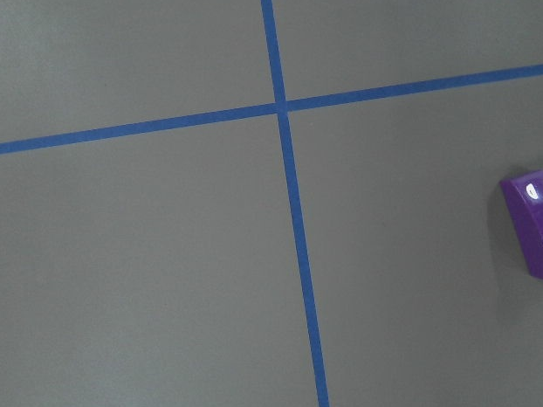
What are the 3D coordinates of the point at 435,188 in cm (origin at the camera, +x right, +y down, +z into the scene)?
(15.3, -1.4, 37.9)

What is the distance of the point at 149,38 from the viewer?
37.8 centimetres

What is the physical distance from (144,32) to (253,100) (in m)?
0.118

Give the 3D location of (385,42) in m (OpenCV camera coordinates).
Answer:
(0.105, -0.149, 0.377)

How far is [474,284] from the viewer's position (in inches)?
14.93

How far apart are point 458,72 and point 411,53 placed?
0.154ft

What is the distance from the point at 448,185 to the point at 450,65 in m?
0.112

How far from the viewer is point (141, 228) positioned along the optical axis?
1.248 ft

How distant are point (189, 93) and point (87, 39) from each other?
106 mm

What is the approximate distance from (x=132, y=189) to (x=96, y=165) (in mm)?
40

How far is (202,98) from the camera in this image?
1.240ft

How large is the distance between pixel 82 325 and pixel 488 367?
0.385 meters

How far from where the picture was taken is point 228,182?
379 millimetres

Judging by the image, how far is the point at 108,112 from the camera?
0.379m

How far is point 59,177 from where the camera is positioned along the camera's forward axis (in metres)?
0.380

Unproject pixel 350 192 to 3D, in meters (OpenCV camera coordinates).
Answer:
(0.074, -0.010, 0.379)

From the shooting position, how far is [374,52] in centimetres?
37.7

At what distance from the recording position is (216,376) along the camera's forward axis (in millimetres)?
381
